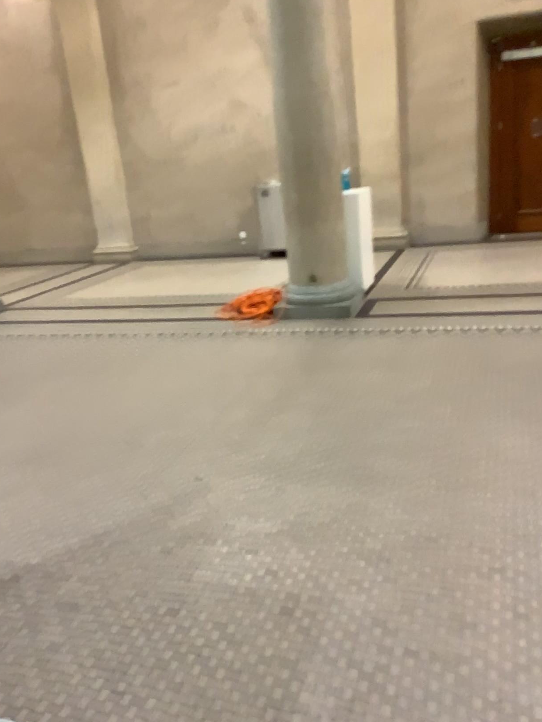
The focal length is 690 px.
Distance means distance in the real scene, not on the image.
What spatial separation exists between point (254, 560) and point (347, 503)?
0.55m

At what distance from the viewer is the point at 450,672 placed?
202cm

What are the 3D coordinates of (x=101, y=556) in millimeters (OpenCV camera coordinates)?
(-679, 785, 2779)

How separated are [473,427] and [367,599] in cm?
152

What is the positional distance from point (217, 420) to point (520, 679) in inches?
94.2

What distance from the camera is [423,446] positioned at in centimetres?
345

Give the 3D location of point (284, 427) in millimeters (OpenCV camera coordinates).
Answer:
(74, 371, 3879)

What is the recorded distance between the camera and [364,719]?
1.88 m

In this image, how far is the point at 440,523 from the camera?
2774mm

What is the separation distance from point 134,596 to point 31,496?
3.57 ft

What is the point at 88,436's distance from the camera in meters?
3.98

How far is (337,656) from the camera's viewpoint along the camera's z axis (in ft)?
6.96

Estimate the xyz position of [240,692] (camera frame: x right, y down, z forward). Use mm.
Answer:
(-87, 965, 2015)

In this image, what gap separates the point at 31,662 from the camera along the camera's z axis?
221 centimetres

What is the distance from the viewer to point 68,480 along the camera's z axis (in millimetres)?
3476

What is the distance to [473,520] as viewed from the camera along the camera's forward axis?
2772 millimetres
